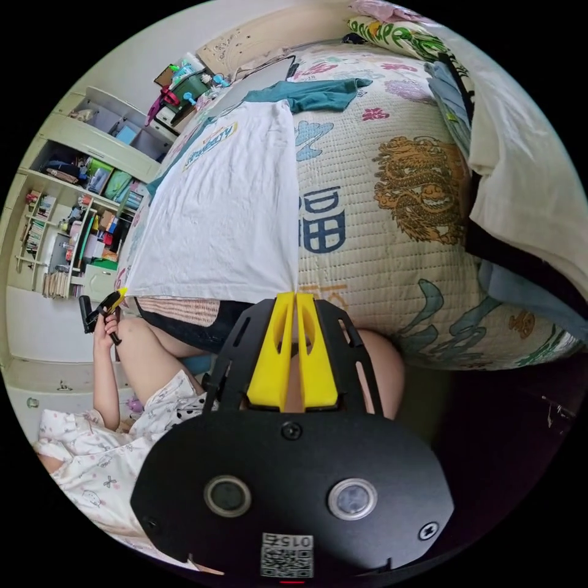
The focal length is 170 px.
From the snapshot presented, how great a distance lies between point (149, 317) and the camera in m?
0.60

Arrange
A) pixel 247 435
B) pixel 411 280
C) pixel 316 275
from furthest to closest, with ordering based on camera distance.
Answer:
1. pixel 316 275
2. pixel 411 280
3. pixel 247 435

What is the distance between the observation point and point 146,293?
0.55 metres

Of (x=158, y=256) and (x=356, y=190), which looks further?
(x=158, y=256)

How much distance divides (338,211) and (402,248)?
0.13 meters

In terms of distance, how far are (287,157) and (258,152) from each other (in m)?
0.11

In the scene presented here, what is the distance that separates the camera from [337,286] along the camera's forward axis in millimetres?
275

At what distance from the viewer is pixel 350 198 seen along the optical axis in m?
0.27

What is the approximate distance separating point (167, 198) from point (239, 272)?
2.171 ft

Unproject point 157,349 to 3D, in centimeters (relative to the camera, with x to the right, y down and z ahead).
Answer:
(-63.8, 24.1, 65.8)

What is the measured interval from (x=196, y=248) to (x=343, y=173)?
0.39 metres

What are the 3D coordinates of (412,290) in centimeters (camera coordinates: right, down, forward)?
(18.3, -1.3, 22.3)

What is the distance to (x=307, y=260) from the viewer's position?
295mm

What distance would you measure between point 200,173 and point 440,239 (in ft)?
2.38

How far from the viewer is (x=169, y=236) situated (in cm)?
50.1

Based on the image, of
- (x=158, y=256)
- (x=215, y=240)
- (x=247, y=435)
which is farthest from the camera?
(x=158, y=256)

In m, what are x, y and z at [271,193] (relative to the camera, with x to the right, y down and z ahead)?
(-0.043, -0.223, 0.325)

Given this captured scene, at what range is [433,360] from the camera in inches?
9.74

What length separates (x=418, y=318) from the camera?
0.23m

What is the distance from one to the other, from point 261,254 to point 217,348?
25.7cm

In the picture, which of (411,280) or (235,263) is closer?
(411,280)

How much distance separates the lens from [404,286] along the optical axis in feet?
0.75
